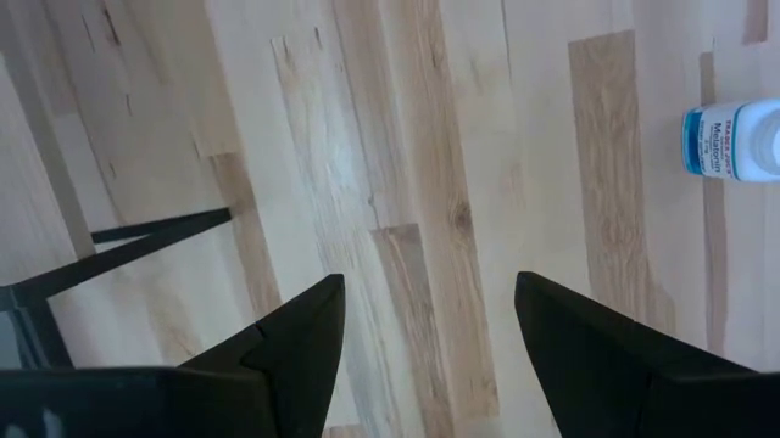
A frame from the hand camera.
The white bottle lies at roughly twenty-four centimetres from the camera.
The lateral move that lines the hand up with the white bottle is twenty centimetres right.
The TCP, moving up or down in the tool frame to center on the white bottle, needs to go three centimetres up.
